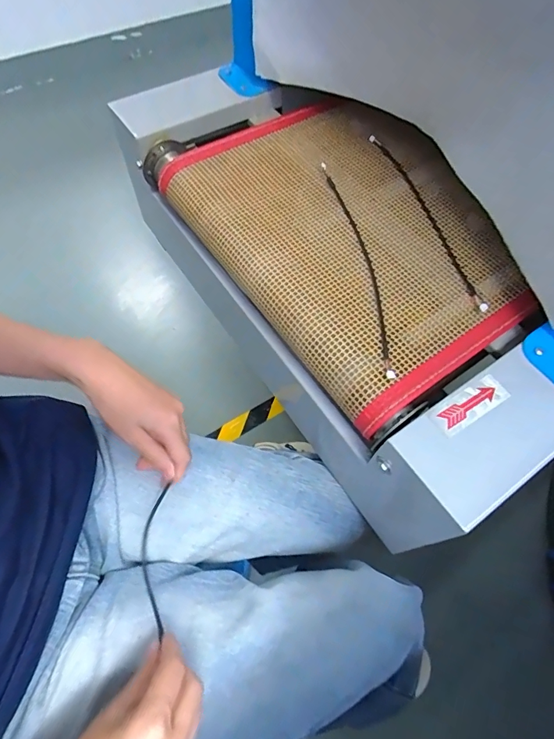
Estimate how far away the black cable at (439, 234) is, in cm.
47.2
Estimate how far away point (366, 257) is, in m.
0.425
